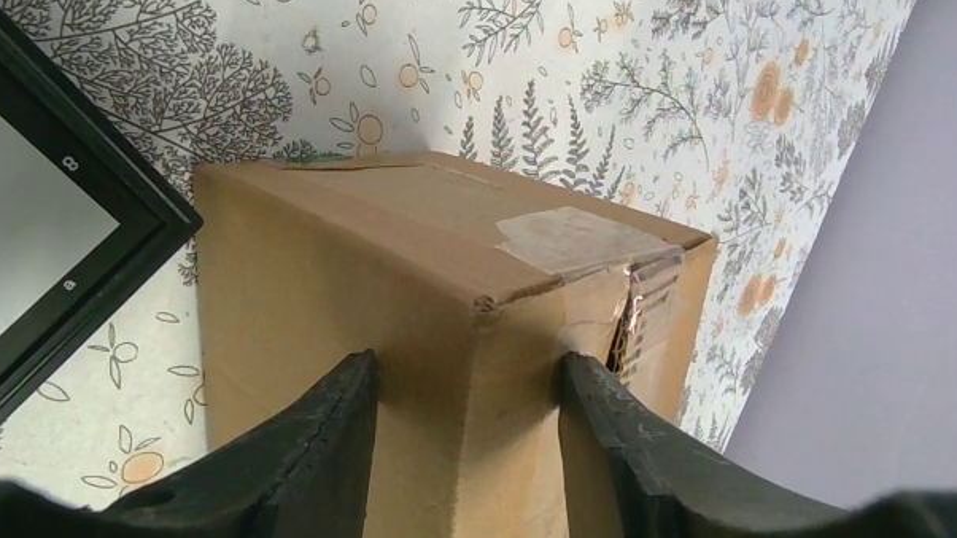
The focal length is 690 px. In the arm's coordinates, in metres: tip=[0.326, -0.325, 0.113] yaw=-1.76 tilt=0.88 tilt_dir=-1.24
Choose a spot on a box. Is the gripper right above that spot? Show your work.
Box: at (428, 258)
Spot straight below the gripper: (474, 367)
Gap right in the picture ≈ -0.007 m
Gap up in the picture ≈ 0.026 m
Picture right, in the arm's axes = (cos(yaw), sin(yaw)) = (cos(-1.76), sin(-1.76)) = (-0.188, -0.982)
Picture up, in the arm's axes = (-sin(yaw), cos(yaw)) = (0.982, -0.188)
Move = gap right · picture right + gap up · picture up = -0.007 · (-0.188, -0.982) + 0.026 · (0.982, -0.188) = (0.027, 0.002) m
Goal = tip + move = (0.326, -0.325) + (0.027, 0.002) = (0.353, -0.323) m
Distance to move = √(0.027² + 0.002²) = 0.027 m
Lined up (within 0.02 m)? 0.027 ≥ 0.02, so no
